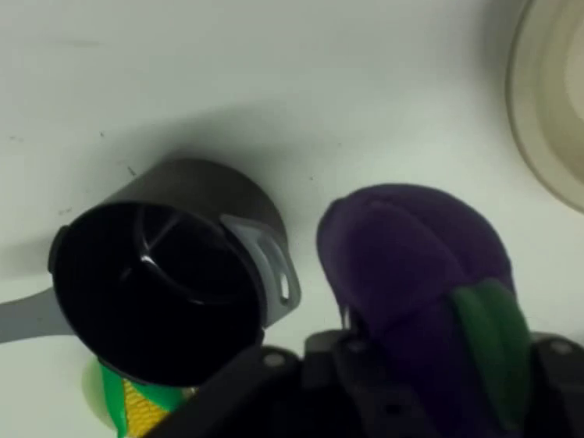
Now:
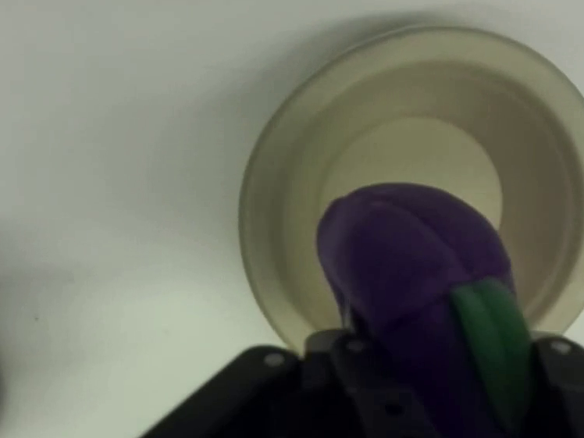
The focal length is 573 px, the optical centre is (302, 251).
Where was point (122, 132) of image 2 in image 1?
[385, 6]
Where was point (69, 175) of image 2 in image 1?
[340, 51]
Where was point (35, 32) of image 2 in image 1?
out of view
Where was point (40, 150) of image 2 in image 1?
[316, 31]
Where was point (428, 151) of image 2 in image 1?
out of view
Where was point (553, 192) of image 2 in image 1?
out of view
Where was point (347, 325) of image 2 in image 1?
on the gripper
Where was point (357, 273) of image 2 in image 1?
on the gripper
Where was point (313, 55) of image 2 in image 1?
out of view
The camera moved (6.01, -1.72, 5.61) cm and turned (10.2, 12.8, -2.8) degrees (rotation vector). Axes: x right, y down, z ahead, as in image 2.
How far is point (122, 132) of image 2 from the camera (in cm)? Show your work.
Same point in image 1: (385, 6)
Lens distortion: small
Without the rotation = (385, 6) rotated by (-10.2, -12.8, 2.8) degrees = (264, 122)
Disparity in x = 264 - 122 = 142 px
Pixels from centre = 264 - 302 = -38 px
Depth = (focal length * move right - pixels from centre * move ahead) / disparity = (573 * 6.01 - (-38) * 5.61) / 142 = (3443.73 - (-213.18)) / 142 = 3656.91 / 142 = 25.8 cm
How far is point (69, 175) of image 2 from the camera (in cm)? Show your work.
Same point in image 1: (340, 51)
Lens distortion: small
Without the rotation = (340, 51) rotated by (-10.2, -12.8, 2.8) degrees = (219, 158)
Disparity in x = 219 - 69 = 150 px
Pixels from centre = 219 - 302 = -83 px
Depth = (focal length * move right - pixels from centre * move ahead) / disparity = (573 * 6.01 - (-83) * 5.61) / 150 = (3443.73 - (-465.63)) / 150 = 3909.36 / 150 = 26.1 cm
